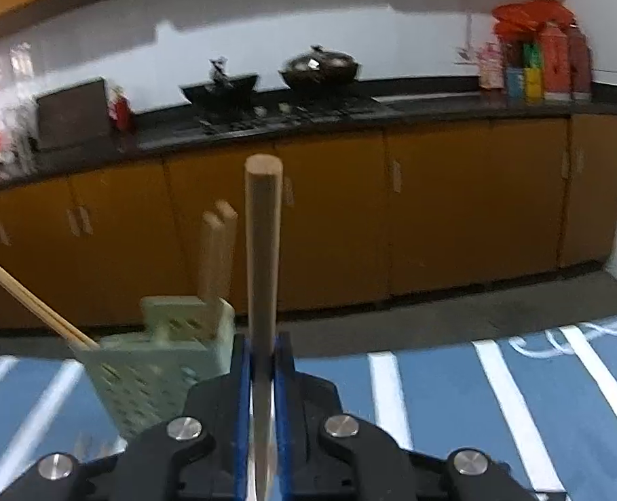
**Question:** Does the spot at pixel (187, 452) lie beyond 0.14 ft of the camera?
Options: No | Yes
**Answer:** Yes

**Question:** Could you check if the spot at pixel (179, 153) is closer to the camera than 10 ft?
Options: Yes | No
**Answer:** Yes

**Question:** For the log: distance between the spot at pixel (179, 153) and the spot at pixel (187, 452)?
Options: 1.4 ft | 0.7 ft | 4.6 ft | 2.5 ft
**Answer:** 4.6 ft

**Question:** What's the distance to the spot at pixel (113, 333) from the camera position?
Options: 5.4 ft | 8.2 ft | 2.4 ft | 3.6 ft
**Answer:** 5.4 ft

